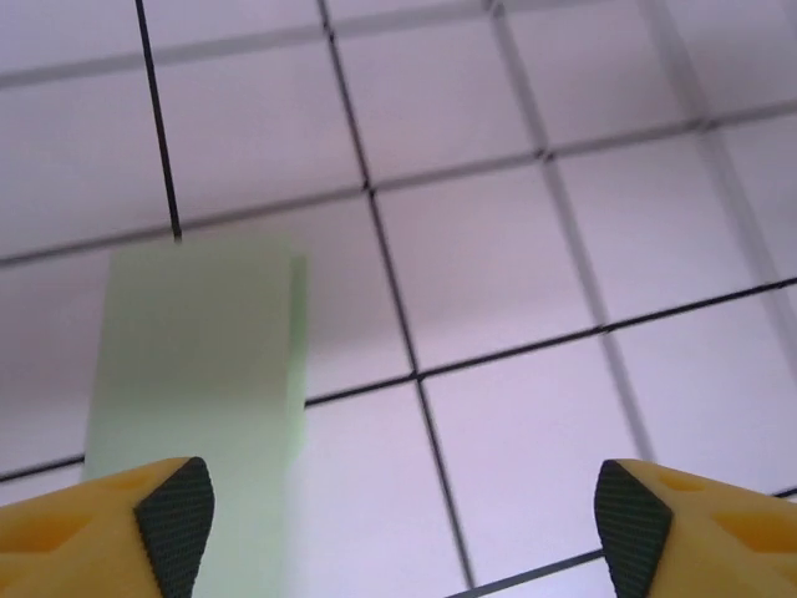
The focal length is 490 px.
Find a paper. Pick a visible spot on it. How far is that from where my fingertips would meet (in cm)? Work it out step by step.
Where the fingertips would meet: pixel (403, 481), depth ≈ 9.4 cm
Paper: pixel (201, 368), depth ≈ 23.3 cm
Forward = object depth - fingertip depth = 23.3 - 9.4 = 13.9 cm
Right of the fingertips ≈ -9.4 cm
Down from the fingertips ≈ -0.3 cm
Total distance = √(forward² + right² + down²) = √(13.9² + (-9.4)² + (-0.3)²) = 16.8 cm
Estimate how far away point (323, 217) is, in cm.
25.4
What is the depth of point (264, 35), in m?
0.27
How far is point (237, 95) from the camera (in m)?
0.27
